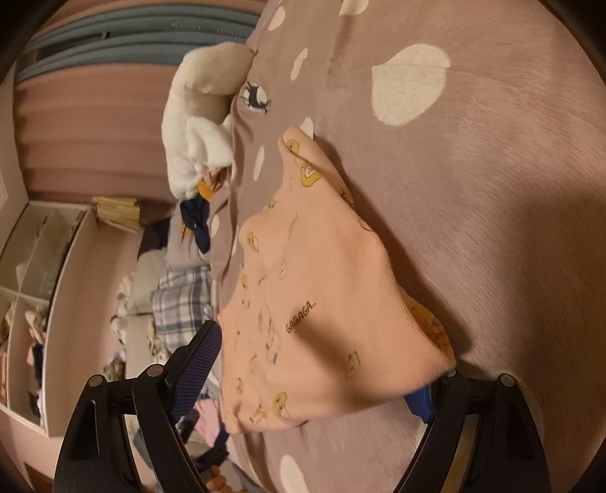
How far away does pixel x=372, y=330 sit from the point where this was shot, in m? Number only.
0.092
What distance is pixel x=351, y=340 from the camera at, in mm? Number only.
102
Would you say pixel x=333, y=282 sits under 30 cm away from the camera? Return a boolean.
true
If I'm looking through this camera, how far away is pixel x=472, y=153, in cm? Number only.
6.8
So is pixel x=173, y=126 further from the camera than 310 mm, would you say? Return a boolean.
true
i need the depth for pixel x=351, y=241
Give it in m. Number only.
0.113
